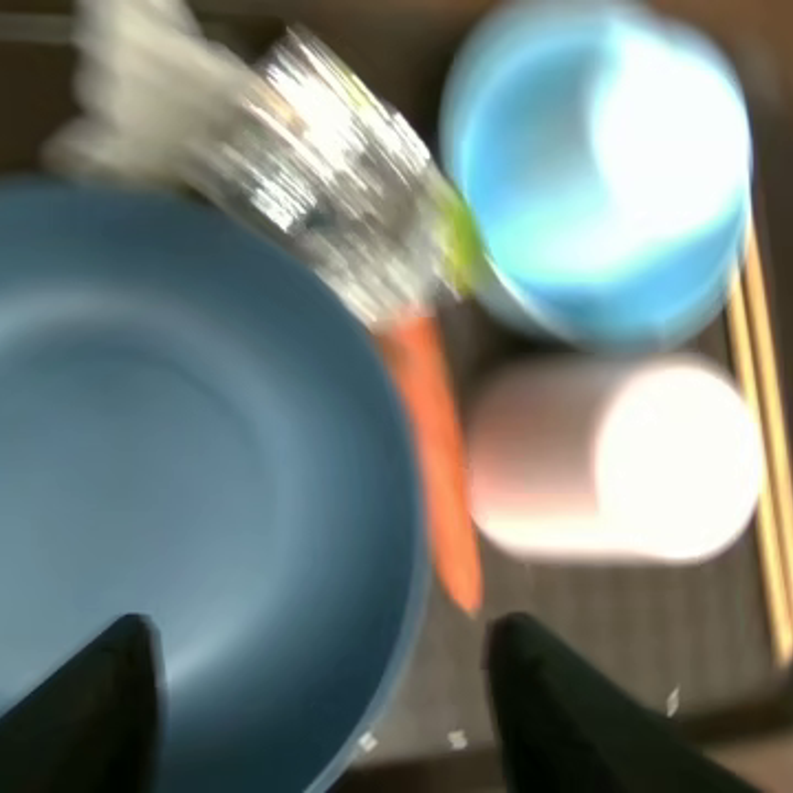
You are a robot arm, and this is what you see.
Operator: Right or left? Which way must the wide blue bowl @ 40,428 be moved for it to appear horizontally centred in the photo?
Robot: right
Operator: Assess: does a 0.1 metres forward motion of the gripper leave the fingertips short of the wide blue bowl @ 40,428?
Robot: yes
